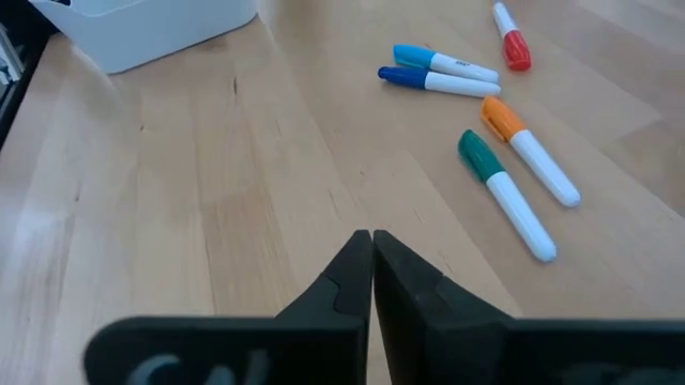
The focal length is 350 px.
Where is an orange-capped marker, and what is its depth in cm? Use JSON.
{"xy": [500, 119], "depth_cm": 21.7}
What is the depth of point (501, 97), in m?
0.239
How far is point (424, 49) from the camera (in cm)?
27.0
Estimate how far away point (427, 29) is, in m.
0.307
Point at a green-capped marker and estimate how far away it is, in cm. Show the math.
Position in the image: (476, 155)
Edge pixels: (462, 136), (554, 258)
Apparent size = √((554 − 462)² + (258 − 136)²) = 153 px
Real size ≈ 8.6 cm
Depth = focal length × real size / apparent size = 350 × 8.6 / 153 = 19.7 cm
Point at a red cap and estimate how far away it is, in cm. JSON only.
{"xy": [517, 54], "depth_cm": 25.0}
